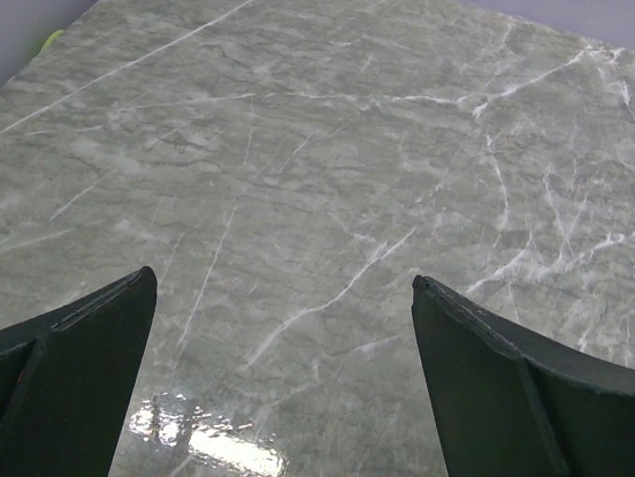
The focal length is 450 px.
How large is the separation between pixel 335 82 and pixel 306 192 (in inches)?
4.40

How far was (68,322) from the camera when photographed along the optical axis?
0.096m

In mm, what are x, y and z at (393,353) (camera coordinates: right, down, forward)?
(39, 58, 232)

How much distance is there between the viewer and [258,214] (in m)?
0.267

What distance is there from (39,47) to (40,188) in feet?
0.524

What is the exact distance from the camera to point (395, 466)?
203mm

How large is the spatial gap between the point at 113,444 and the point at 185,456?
8.5cm

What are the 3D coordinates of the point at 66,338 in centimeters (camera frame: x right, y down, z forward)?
(-5.2, 2.1, 9.2)

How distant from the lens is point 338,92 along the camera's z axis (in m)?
0.336

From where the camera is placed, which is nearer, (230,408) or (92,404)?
(92,404)

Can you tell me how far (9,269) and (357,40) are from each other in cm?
30.4

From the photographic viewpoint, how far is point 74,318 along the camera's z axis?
0.324 ft

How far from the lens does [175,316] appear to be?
0.226 meters

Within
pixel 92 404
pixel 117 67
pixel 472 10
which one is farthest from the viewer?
pixel 472 10

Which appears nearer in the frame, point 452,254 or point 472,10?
point 452,254

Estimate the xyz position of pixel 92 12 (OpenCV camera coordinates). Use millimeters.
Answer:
(-182, -183, 350)

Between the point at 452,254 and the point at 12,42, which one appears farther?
the point at 12,42

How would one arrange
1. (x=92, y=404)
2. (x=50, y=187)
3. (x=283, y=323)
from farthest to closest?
(x=50, y=187) → (x=283, y=323) → (x=92, y=404)

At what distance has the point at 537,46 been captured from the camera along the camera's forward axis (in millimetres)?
409

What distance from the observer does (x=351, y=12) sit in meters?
0.398

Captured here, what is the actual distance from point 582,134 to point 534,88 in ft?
0.182

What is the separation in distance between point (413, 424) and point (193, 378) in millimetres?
106

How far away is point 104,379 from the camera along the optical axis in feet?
0.363
